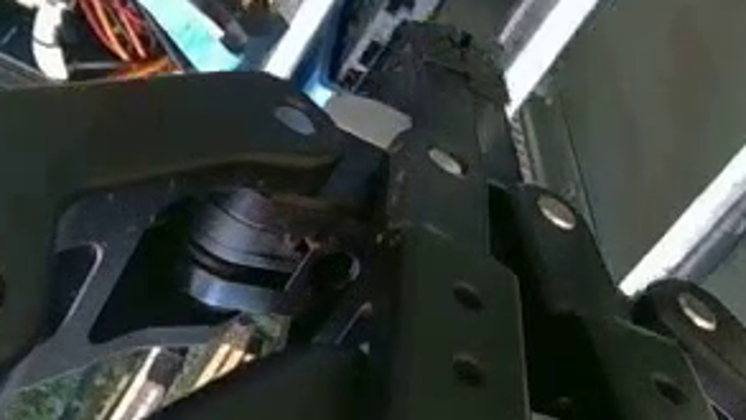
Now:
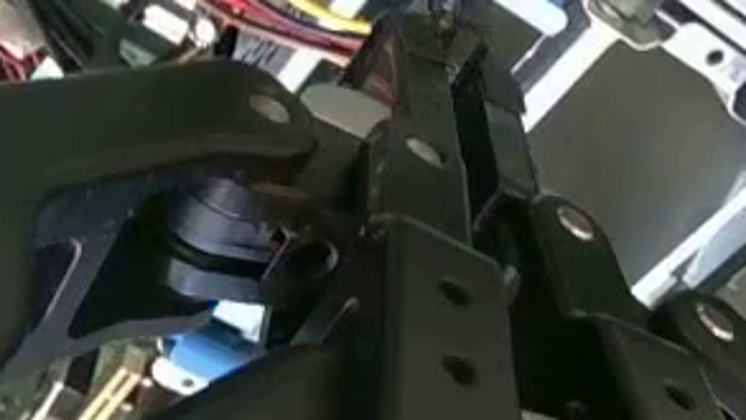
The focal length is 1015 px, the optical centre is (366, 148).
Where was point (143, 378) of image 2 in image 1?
[246, 353]
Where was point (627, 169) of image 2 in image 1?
[741, 51]
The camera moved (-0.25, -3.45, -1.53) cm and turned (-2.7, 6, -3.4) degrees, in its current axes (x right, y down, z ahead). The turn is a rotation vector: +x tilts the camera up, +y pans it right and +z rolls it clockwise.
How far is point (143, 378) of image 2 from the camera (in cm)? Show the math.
Same point in image 1: (246, 353)
Lens distortion: small
With the camera's turn undone = (246, 353) rotated by (2.7, -6, 3.4) degrees = (127, 296)
Parallax in y = 296 - 378 = -82 px
Pixels from centre = 296 - 148 = 148 px
Depth = (focal length · move down - pixels from centre · move ahead) / parallax = (1015 · (-3.45) - 148 · (-1.53)) / (-82) = (-3501.75 - (-226.44)) / (-82) = -3275.31 / (-82) = 39.9 cm
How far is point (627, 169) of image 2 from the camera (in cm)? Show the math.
Same point in image 1: (741, 51)
Lens distortion: small
With the camera's turn undone = (741, 51) rotated by (2.7, -6, 3.4) degrees = (632, 25)
Parallax in y = 25 - 169 = -144 px
Pixels from centre = 25 - 148 = -123 px
Depth = (focal length · move down - pixels from centre · move ahead) / parallax = (1015 · (-3.45) - (-123) · (-1.53)) / (-144) = (-3501.75 - 188.19) / (-144) = -3689.94 / (-144) = 25.6 cm
